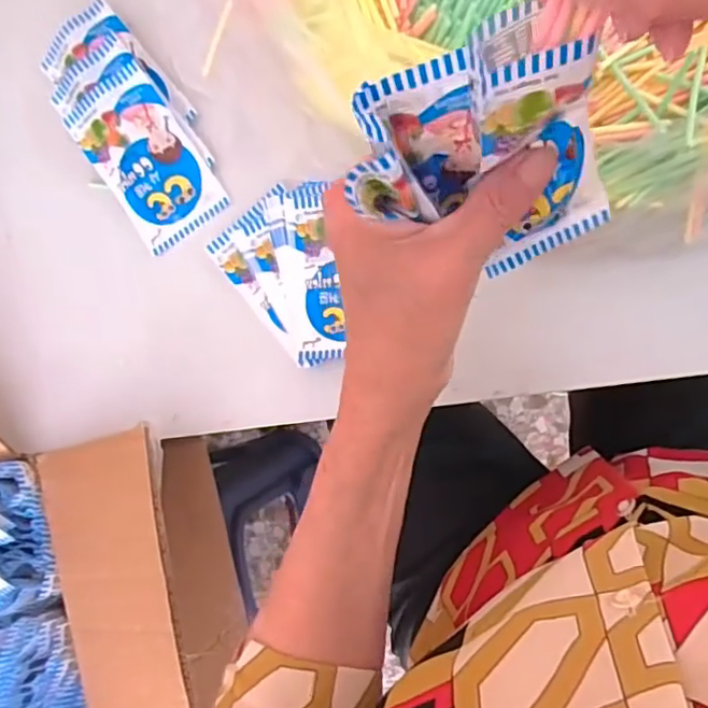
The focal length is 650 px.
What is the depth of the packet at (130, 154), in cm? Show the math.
Edge pixels: (59, 84), (173, 248)
True span ≈ 13.0 cm
Span in pixels = √((173 − 59)² + (248 − 84)²) = 200 px
Distance = focal length × true span / span in pixels = 650 × 13.0 / 200 = 42.2 cm
